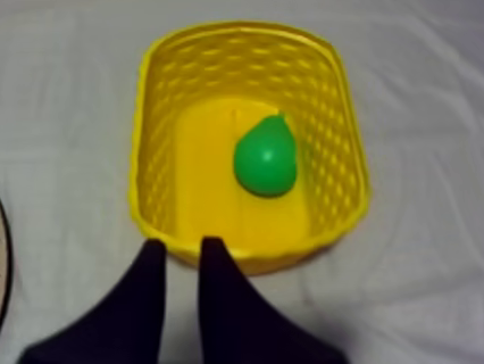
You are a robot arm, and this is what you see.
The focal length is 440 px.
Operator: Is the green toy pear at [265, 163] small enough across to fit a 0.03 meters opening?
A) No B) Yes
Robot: A)
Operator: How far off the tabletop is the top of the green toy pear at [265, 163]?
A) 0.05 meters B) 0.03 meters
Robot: A)
